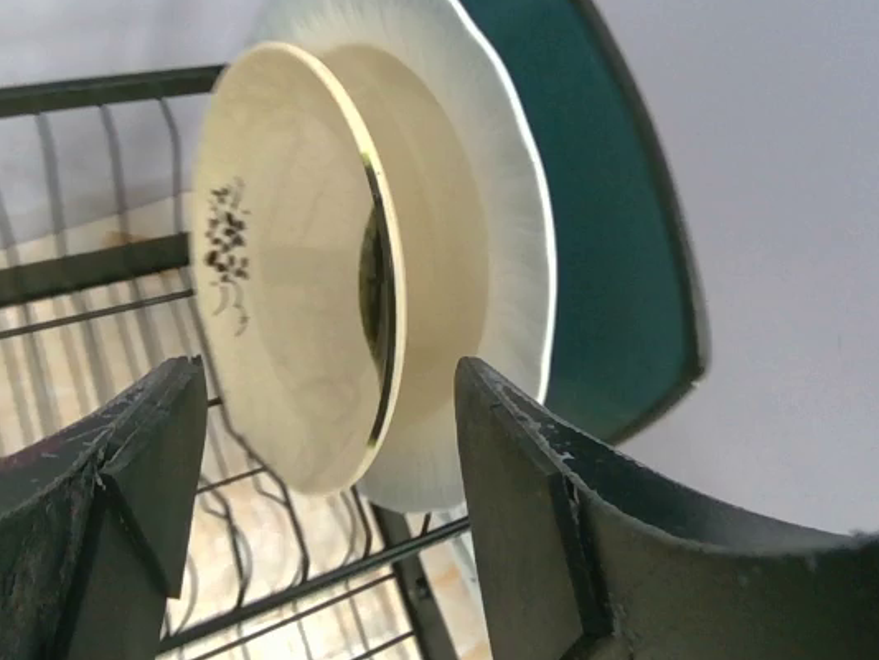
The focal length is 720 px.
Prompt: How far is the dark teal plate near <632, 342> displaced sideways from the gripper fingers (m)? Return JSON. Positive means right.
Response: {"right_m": 0.072}

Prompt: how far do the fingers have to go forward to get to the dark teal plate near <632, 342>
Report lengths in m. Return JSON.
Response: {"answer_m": 0.015}

